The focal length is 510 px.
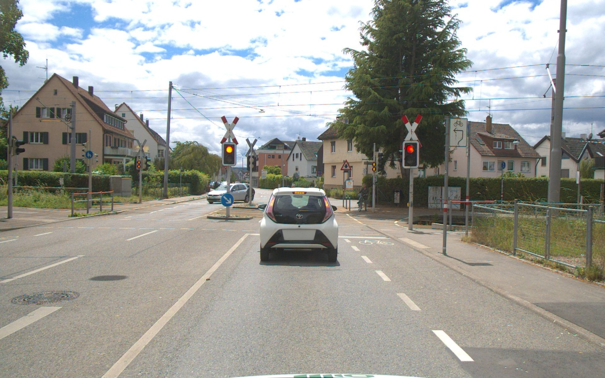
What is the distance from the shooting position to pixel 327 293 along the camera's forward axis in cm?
735

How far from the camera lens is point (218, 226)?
18895mm

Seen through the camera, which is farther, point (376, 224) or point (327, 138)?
point (327, 138)

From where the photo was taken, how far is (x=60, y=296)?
22.5 feet

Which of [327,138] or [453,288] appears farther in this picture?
[327,138]

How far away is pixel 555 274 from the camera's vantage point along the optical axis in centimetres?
899

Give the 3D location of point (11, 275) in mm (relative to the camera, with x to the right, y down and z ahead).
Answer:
(-5022, 1446, 8624)

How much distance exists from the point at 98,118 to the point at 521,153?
5342 cm

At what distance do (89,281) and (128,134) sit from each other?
68.8 m

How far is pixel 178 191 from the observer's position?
2056 inches

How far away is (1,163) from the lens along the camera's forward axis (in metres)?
54.3

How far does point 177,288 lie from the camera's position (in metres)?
7.64

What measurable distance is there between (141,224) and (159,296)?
13051 millimetres

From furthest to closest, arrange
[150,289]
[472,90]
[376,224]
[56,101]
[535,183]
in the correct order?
[56,101] > [472,90] > [535,183] > [376,224] > [150,289]

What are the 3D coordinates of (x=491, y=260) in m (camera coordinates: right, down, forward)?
(3.96, 1.52, 10.95)

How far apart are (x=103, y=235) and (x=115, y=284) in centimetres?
801

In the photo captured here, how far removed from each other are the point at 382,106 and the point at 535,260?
73.2ft

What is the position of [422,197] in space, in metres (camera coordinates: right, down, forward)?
(7.50, 0.72, 33.25)

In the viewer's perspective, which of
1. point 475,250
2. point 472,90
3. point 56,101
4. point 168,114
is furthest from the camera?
point 56,101

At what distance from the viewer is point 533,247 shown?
38.7 feet

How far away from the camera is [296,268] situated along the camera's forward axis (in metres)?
9.52

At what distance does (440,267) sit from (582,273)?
248 cm
